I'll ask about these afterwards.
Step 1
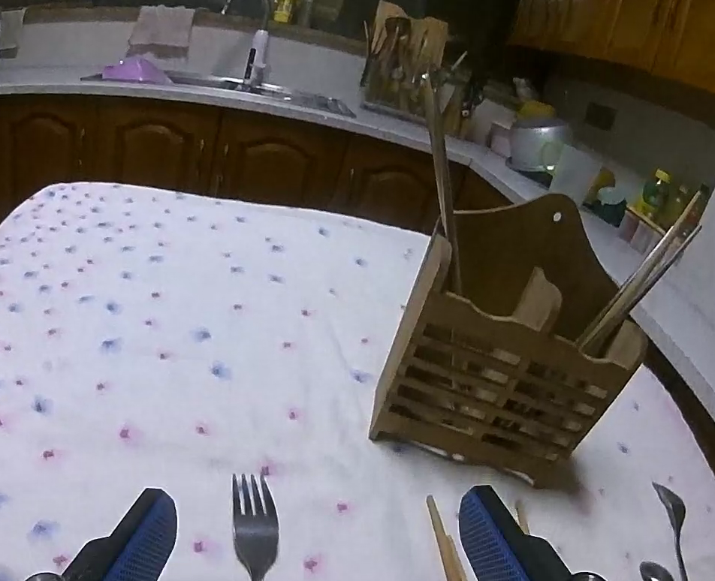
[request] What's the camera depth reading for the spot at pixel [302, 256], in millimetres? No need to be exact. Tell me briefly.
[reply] 489 millimeters or so.
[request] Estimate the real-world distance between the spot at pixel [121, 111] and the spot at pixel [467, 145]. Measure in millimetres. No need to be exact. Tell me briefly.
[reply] roughly 1136 millimeters
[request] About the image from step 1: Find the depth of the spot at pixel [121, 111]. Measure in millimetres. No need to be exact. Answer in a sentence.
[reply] It's 1081 millimeters away.
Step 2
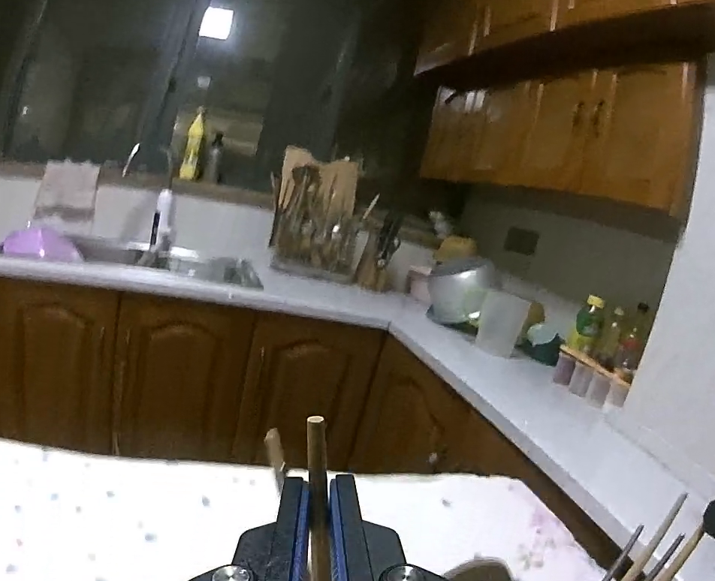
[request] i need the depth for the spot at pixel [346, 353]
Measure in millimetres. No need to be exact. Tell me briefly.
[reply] About 1260 millimeters from the camera.
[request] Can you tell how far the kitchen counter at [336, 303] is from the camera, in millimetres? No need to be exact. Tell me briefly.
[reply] Roughly 1306 millimeters.
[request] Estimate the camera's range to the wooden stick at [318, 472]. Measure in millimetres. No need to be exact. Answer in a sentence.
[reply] I'd estimate 111 millimeters.
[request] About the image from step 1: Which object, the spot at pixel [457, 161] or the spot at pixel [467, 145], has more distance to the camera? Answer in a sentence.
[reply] The spot at pixel [467, 145], it's more distant.
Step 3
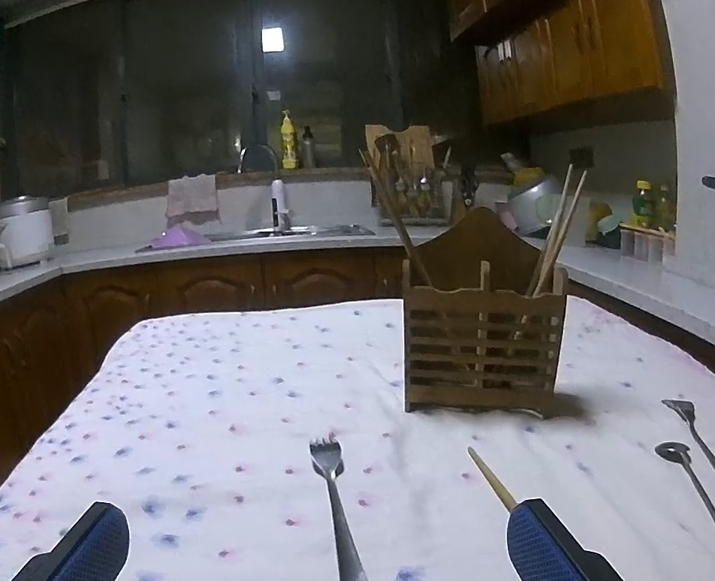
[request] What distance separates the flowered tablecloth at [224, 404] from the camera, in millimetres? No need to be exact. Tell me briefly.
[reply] Depth: 424 millimeters.
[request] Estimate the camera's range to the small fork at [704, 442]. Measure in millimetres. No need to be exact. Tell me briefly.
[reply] 326 millimeters or so.
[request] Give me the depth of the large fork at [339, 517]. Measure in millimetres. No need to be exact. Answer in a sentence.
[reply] The camera is 266 millimeters from the large fork at [339, 517].
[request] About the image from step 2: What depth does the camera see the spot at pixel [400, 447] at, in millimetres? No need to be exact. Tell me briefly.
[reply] 1069 millimeters.
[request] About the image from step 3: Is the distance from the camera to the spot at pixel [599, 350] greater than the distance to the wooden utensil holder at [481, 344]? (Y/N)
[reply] Y
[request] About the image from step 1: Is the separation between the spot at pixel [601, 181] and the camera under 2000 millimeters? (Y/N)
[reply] Y
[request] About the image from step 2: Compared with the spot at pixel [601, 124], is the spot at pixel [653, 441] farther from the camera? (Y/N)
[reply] N
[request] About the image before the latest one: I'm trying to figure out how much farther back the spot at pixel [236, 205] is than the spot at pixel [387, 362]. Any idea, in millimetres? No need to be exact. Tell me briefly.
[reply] by 360 millimeters
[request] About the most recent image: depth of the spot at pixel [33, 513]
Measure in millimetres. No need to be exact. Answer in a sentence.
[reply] It's 241 millimeters away.
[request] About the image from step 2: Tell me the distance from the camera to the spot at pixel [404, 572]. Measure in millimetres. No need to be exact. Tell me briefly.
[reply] Maybe 73 millimeters.
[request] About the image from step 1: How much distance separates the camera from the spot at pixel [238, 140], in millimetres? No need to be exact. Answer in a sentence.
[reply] It's 1195 millimeters away.
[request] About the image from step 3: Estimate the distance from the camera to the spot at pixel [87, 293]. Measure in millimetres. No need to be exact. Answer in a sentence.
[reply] It's 1372 millimeters away.
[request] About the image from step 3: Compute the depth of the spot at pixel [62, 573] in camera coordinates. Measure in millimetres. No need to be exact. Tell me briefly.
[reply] About 61 millimeters.
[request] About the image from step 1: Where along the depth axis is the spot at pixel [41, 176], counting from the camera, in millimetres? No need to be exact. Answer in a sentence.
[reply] Its depth is about 1110 millimeters.
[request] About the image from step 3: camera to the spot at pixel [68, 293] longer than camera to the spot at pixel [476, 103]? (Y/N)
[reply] N
